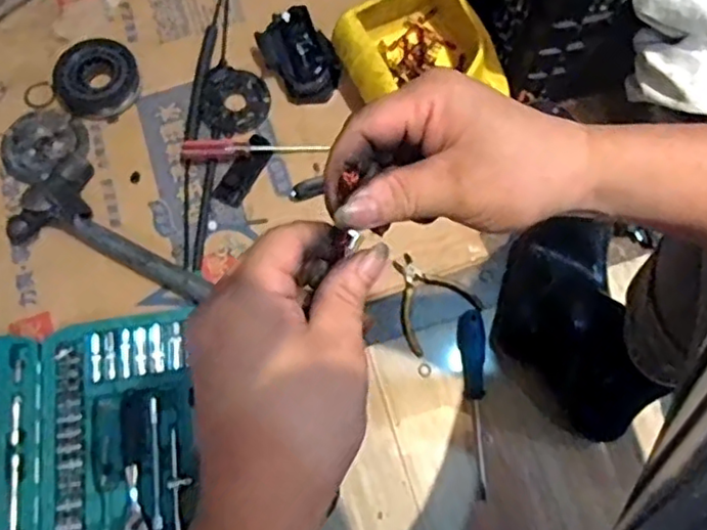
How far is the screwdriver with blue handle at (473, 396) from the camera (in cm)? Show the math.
Edges: (479, 310), (478, 497)
Real size: about 21.2 cm
Size in pixels = sqrt((479 - 478)^2 + (497 - 310)^2) = 187 px
Focal length: about 650 px
Depth = focal length * real size / size in pixels = 650 * 21.2 / 187 = 73.7 cm
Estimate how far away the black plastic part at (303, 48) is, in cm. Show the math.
Edges: (272, 17), (330, 98)
Real size: about 13.2 cm
Size in pixels = sqrt((330 - 272)^2 + (98 - 17)^2) = 100 px
Depth = focal length * real size / size in pixels = 650 * 13.2 / 100 = 85.8 cm
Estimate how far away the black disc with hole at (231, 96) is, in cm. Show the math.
Edges: (229, 64), (229, 137)
Real size: about 9.7 cm
Size in pixels = 137 - 64 = 73 px
Depth = focal length * real size / size in pixels = 650 * 9.7 / 73 = 86.4 cm
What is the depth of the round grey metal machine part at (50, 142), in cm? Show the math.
Edges: (0, 148), (90, 147)
Real size: about 11.6 cm
Size in pixels = sqrt((90 - 0)^2 + (148 - 147)^2) = 90 px
Depth = focal length * real size / size in pixels = 650 * 11.6 / 90 = 83.8 cm
